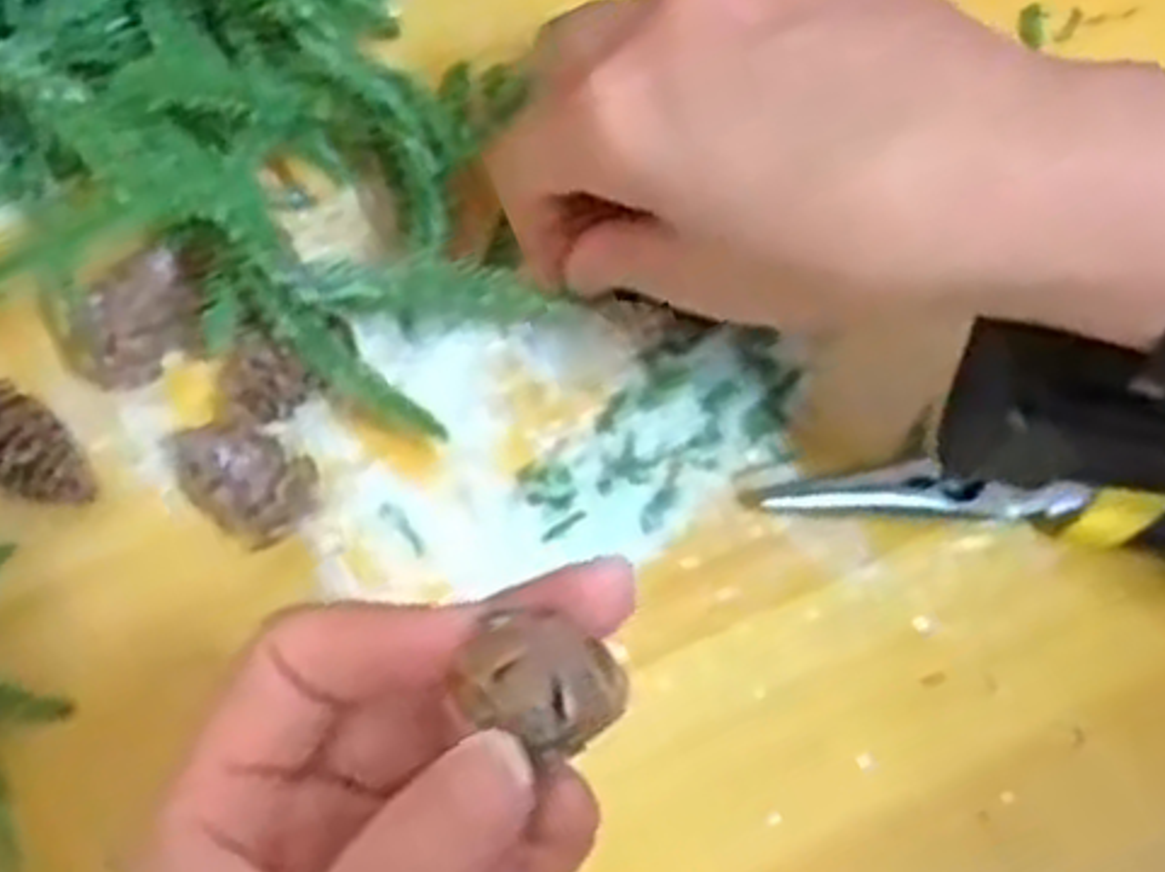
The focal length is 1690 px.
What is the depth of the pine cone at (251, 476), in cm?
38.9
